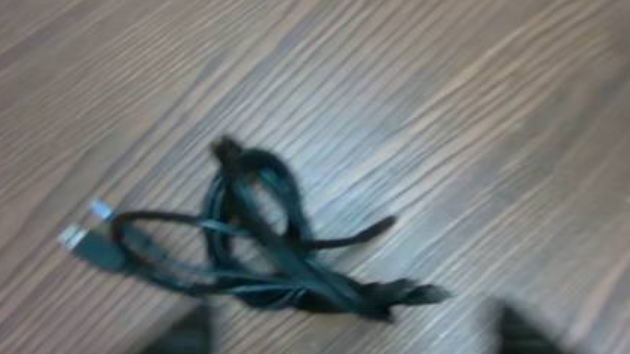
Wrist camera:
1. Report the depth value at the surface at (355, 335).
29.7 cm, roughly.
2. How far is the surface at (355, 335) to the surface at (473, 112)?
They're about 16.5 cm apart.
3. So how far away from us is the surface at (443, 235) in this picture?
It's roughly 30.7 cm from the lens.
4. What's the straight distance from the surface at (611, 208) over to the surface at (404, 222)?
roughly 14.0 cm
5. Please give distance of the surface at (286, 170) from the surface at (280, 243).
4.7 cm
6. Report the depth value at the surface at (280, 243).
30.4 cm from the camera.
